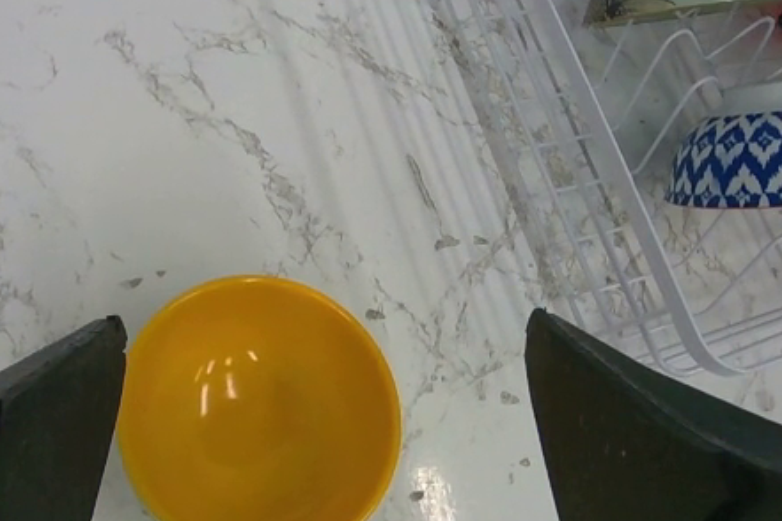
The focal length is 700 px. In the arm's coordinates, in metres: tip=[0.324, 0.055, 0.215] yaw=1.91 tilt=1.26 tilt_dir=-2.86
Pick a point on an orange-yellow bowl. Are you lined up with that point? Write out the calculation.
Orange-yellow bowl: at (259, 420)
Going straight down, the gripper lands at: (257, 427)
Error right in the picture ≈ 0.001 m
Error up in the picture ≈ 0.003 m
Picture right, in the arm's axes = (cos(yaw), sin(yaw)) = (cos(1.91), sin(1.91)) = (-0.333, 0.943)
Picture up, in the arm's axes = (-sin(yaw), cos(yaw)) = (-0.943, -0.333)
Move = error right * picture right + error up * picture up = 0.001 * (-0.333, 0.943) + 0.003 * (-0.943, -0.333) = (-0.003, 0.000) m
Goal = tip + move = (0.324, 0.055) + (-0.003, 0.000) = (0.321, 0.055) m
Distance to move = sqrt((-0.003)^2 + 0.000^2) = 0.003 m
Lined up (within 0.02 m)? 0.003 < 0.02, so yes
